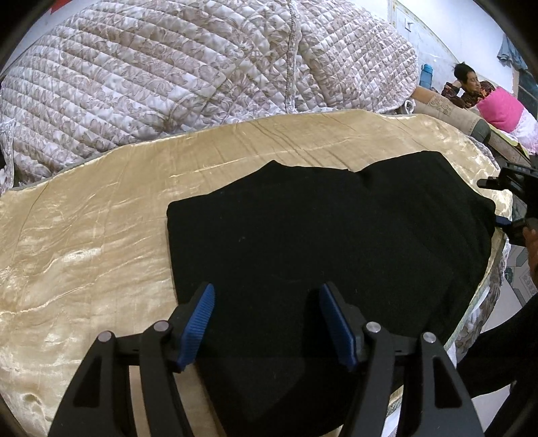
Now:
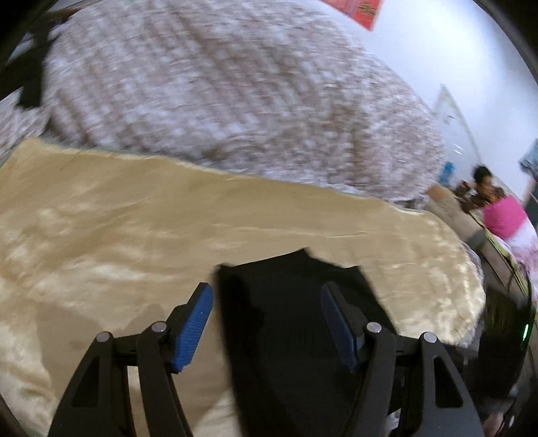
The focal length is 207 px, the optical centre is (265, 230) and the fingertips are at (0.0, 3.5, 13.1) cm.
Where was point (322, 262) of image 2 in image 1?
[300, 167]
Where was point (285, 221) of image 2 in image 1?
[250, 149]
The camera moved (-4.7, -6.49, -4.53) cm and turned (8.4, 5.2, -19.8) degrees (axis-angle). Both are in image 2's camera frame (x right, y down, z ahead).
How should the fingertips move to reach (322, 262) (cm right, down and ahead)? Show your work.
In image 1: (300, 167)
Lens distortion: small
Corrected for the turn = (300, 167) rotated by (-8.4, -5.2, 19.8) degrees = (294, 211)
Parallax in y = 211 - 262 = -51 px
Pixels from centre = 211 - 230 = -19 px
Depth = (focal length * move down - pixels from centre * move ahead) / parallax = (207 * (-6.49) - (-19) * (-4.53)) / (-51) = (-1343.43 - 86.07) / (-51) = -1429.5 / (-51) = 28.0 cm
Right of the camera: about 7.9 cm
Down from the camera: about 4.4 cm
Offset = (right, down, depth) - fingertips = (7.9, 4.4, 28.0) - (0.0, 3.5, 13.1) = (7.9, 0.9, 14.9) cm
Would the fingertips close on that exact spot? no
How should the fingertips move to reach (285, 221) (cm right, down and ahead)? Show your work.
In image 1: (250, 149)
Lens distortion: too large to triangulate
Depth by eye: about 34.0 cm
Right of the camera = (x - centre x) * depth / focal length = (285 - 265) * 34.0 / 207 = 3.3 cm
Down from the camera = (y - centre y) * depth / focal length = (221 - 230) * 34.0 / 207 = -1.5 cm
Offset = (right, down, depth) - fingertips = (3.3, -1.5, 34.0) - (0.0, 3.5, 13.1) = (3.3, -5.0, 20.9) cm
Would the fingertips close on that exact spot? no
